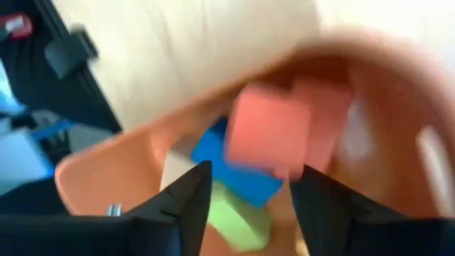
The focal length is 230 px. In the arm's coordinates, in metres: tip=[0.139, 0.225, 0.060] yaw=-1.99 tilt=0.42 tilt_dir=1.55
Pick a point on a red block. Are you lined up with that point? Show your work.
Red block: pixel (328, 97)
Going straight down, the gripper lands at: (279, 114)
Gap right in the picture ~ 0.028 m
Gap up in the picture ~ 0.023 m
Picture right, in the arm's axes = (cos(yaw), sin(yaw)) = (cos(-1.99), sin(-1.99)) = (-0.407, -0.913)
Picture up, in the arm's axes = (-sin(yaw), cos(yaw)) = (0.913, -0.407)
Move = gap right * picture right + gap up * picture up = 0.028 * (-0.407, -0.913) + 0.023 * (0.913, -0.407) = (0.010, -0.035) m
New position = tip + move = (0.139, 0.225) + (0.010, -0.035) = (0.149, 0.190) m
Length of the move = sqrt(0.010**2 + (-0.035)**2) = 0.036 m
Lined up (within 0.02 m)? 0.036 >= 0.02, so no
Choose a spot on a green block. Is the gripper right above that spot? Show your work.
Green block: pixel (240, 221)
Going straight down, the gripper lands at: (279, 114)
Gap right in the picture ~ -0.012 m
Gap up in the picture ~ -0.072 m
Picture right, in the arm's axes = (cos(yaw), sin(yaw)) = (cos(-1.99), sin(-1.99)) = (-0.407, -0.913)
Picture up, in the arm's axes = (-sin(yaw), cos(yaw)) = (0.913, -0.407)
Move = gap right * picture right + gap up * picture up = -0.012 * (-0.407, -0.913) + (-0.072) * (0.913, -0.407) = (-0.061, 0.040) m
New position = tip + move = (0.139, 0.225) + (-0.061, 0.040) = (0.078, 0.265) m
Length of the move = sqrt((-0.061)**2 + 0.040**2) = 0.073 m
Lined up (within 0.02 m)? 0.073 >= 0.02, so no
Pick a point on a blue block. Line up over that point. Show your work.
Blue block: pixel (254, 185)
Going straight down, the gripper lands at: (279, 114)
Gap right in the picture ~ -0.004 m
Gap up in the picture ~ -0.037 m
Picture right, in the arm's axes = (cos(yaw), sin(yaw)) = (cos(-1.99), sin(-1.99)) = (-0.407, -0.913)
Picture up, in the arm's axes = (-sin(yaw), cos(yaw)) = (0.913, -0.407)
Move = gap right * picture right + gap up * picture up = -0.004 * (-0.407, -0.913) + (-0.037) * (0.913, -0.407) = (-0.032, 0.019) m
New position = tip + move = (0.139, 0.225) + (-0.032, 0.019) = (0.107, 0.244) m
Length of the move = sqrt((-0.032)**2 + 0.019**2) = 0.037 m
Lined up already (within 0.02 m)? 0.037 >= 0.02, so no
